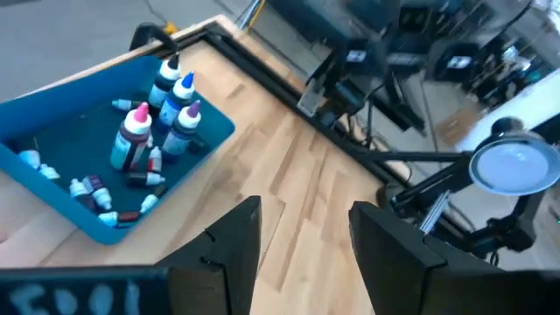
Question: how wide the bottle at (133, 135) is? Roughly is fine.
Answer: Close to 3 cm.

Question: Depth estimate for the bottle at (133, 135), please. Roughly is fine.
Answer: About 33 cm.

